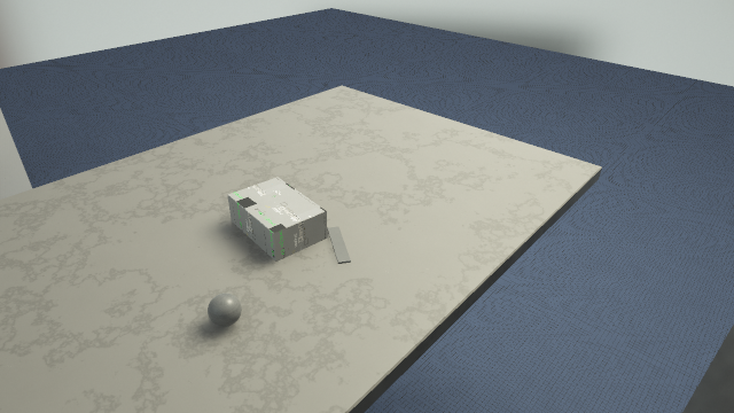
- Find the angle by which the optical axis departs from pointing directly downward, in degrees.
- 58°.
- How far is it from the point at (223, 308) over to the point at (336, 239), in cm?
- 22.3 cm.
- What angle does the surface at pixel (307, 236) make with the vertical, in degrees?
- 0°.
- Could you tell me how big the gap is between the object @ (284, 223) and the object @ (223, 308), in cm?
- 10.5 cm.
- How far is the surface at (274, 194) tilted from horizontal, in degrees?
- 0°.
